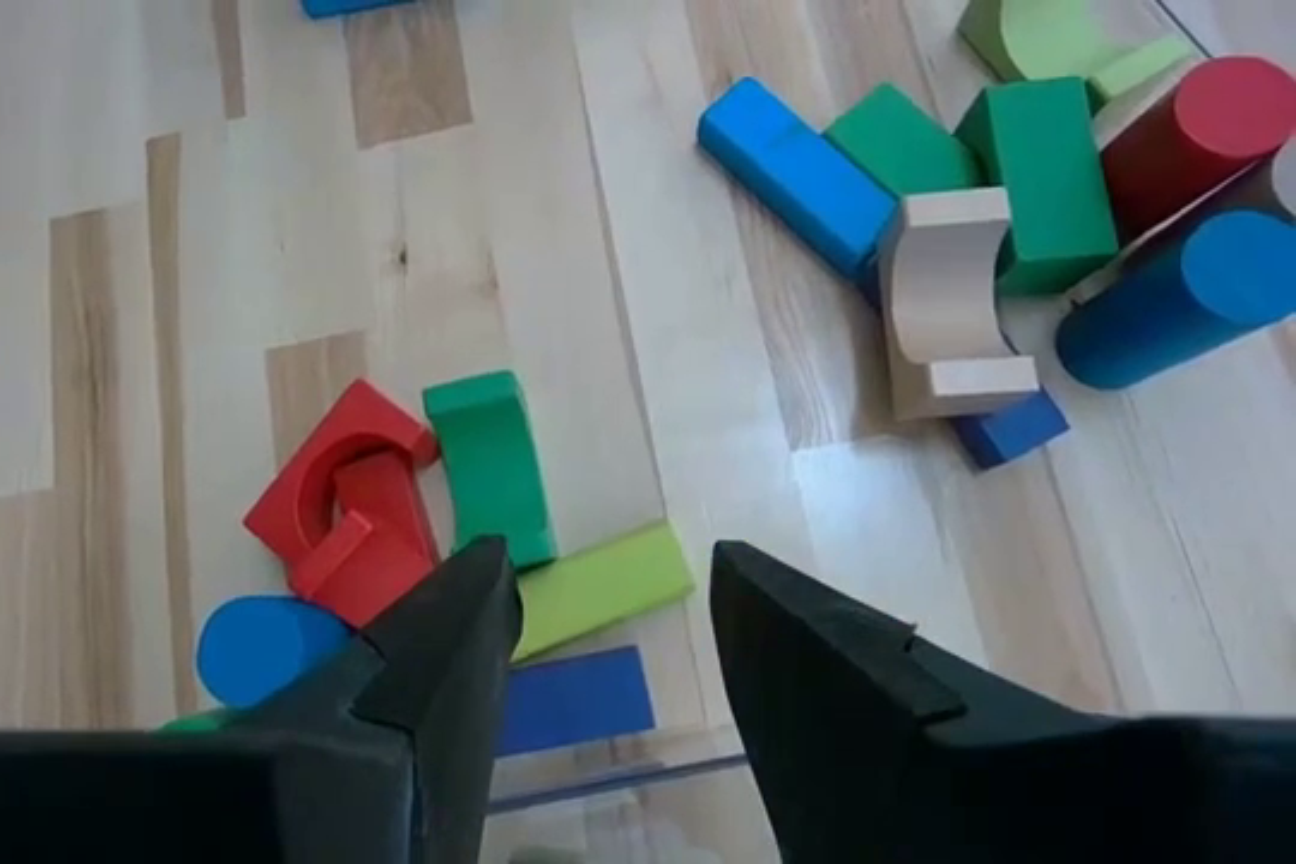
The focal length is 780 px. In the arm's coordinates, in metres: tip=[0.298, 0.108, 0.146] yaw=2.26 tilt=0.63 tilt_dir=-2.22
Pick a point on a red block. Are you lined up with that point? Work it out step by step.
Red block: pixel (1218, 123)
Going straight down, the gripper lands at: (648, 605)
Offset right in the image ≈ 0.153 m
Offset up in the image ≈ 0.120 m
Image right, in the arm's axes = (cos(yaw), sin(yaw)) = (cos(2.26), sin(2.26)) = (-0.636, 0.772)
Image up, in the arm's axes = (-sin(yaw), cos(yaw)) = (-0.772, -0.636)
Move = offset right × image right + offset up × image up = 0.153 × (-0.636, 0.772) + 0.120 × (-0.772, -0.636) = (-0.190, 0.042) m
Target = tip + move = (0.298, 0.108) + (-0.190, 0.042) = (0.108, 0.150) m
Length of the move = √((-0.190)² + 0.042²) = 0.195 m
Lined up (within 0.02 m)? 0.195 ≥ 0.02, so no
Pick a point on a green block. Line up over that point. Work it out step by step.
Green block: pixel (1026, 128)
Going straight down, the gripper lands at: (648, 605)
Offset right in the image ≈ 0.122 m
Offset up in the image ≈ 0.143 m
Image right, in the arm's axes = (cos(yaw), sin(yaw)) = (cos(2.26), sin(2.26)) = (-0.636, 0.772)
Image up, in the arm's axes = (-sin(yaw), cos(yaw)) = (-0.772, -0.636)
Move = offset right × image right + offset up × image up = 0.122 × (-0.636, 0.772) + 0.143 × (-0.772, -0.636) = (-0.188, 0.003) m
Target = tip + move = (0.298, 0.108) + (-0.188, 0.003) = (0.110, 0.111) m
Length of the move = √((-0.188)² + 0.003²) = 0.188 m
Lined up to begin with (within 0.02 m)? 0.188 ≥ 0.02, so no
